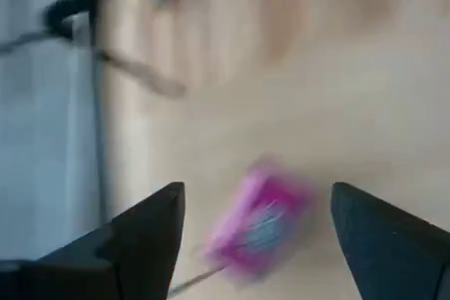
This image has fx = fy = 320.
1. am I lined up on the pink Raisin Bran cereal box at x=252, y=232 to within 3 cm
no
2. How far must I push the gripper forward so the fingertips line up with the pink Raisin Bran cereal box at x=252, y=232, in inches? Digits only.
3.4
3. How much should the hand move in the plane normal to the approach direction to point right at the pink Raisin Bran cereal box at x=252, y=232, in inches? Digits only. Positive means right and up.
[0.1, -3.0]
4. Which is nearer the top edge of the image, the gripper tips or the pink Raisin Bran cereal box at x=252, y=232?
the gripper tips
